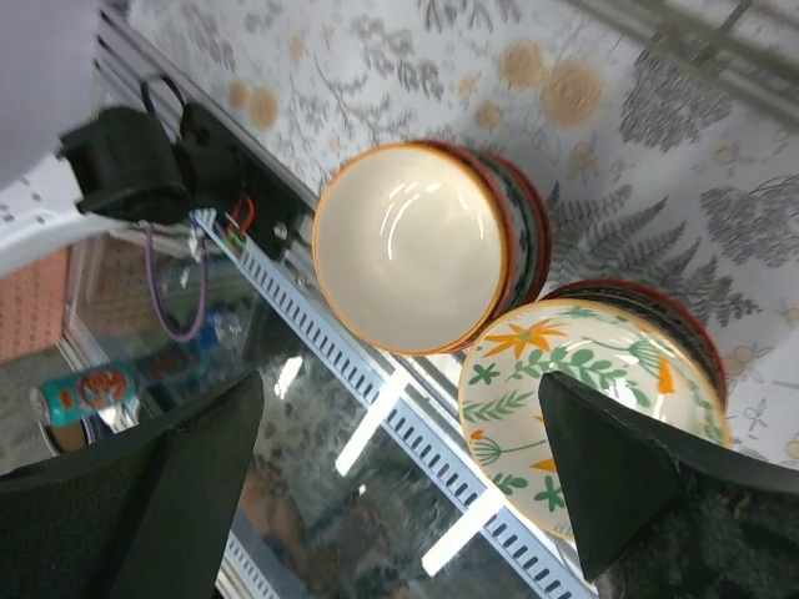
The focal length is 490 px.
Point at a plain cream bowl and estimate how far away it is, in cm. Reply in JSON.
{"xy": [408, 231], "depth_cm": 28.5}
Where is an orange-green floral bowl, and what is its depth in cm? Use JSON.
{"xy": [594, 342], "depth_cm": 25.3}
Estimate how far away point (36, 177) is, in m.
0.386
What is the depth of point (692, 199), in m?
0.286
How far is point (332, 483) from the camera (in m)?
0.513
